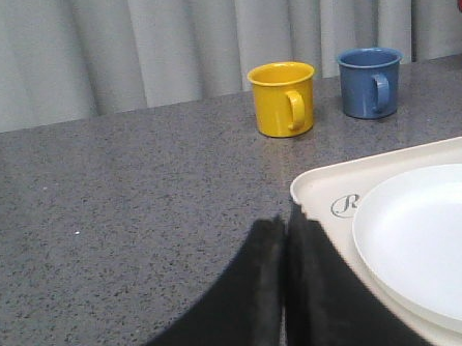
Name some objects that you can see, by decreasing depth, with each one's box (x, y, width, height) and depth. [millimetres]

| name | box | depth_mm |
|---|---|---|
| blue mug | [337, 48, 66, 71] | 587 |
| yellow mug | [248, 61, 67, 77] | 556 |

